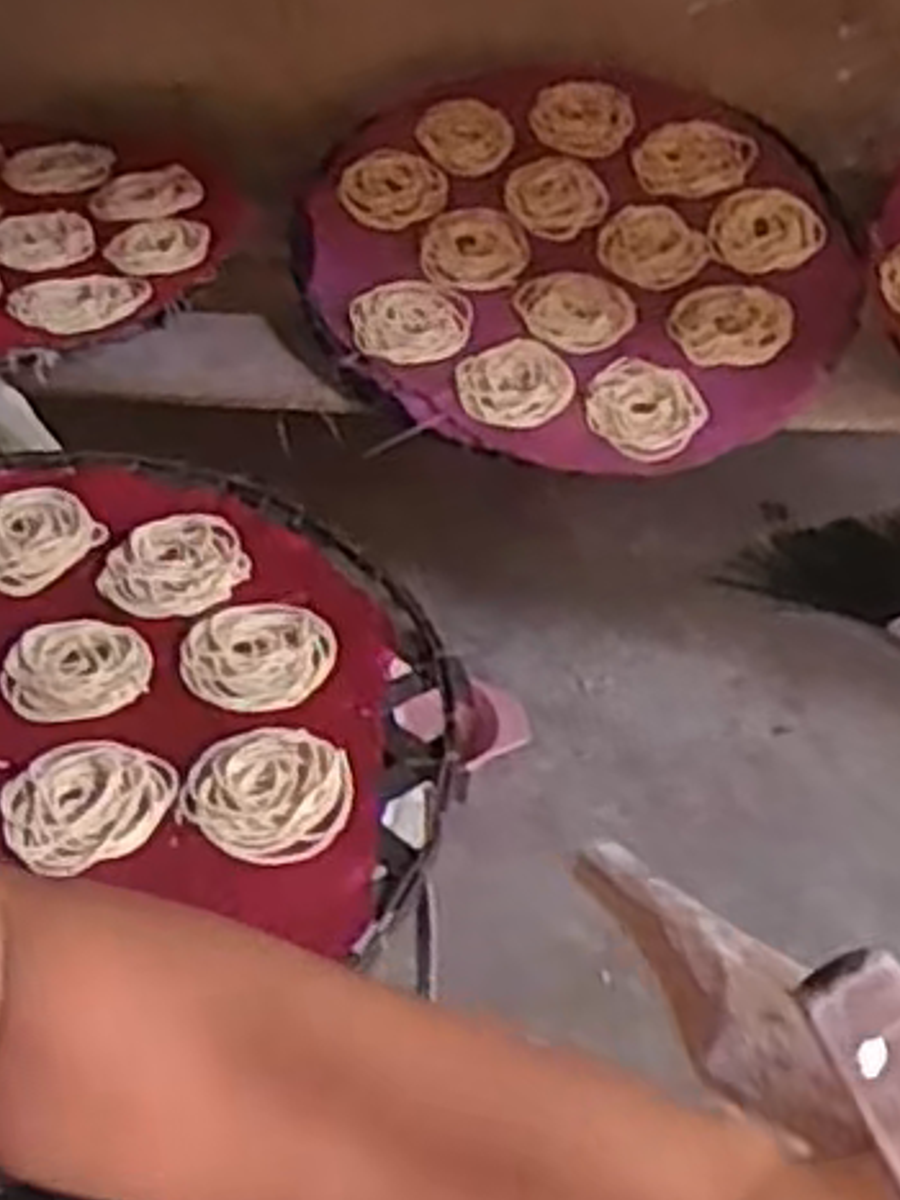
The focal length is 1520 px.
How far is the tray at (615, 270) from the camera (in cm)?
98.2
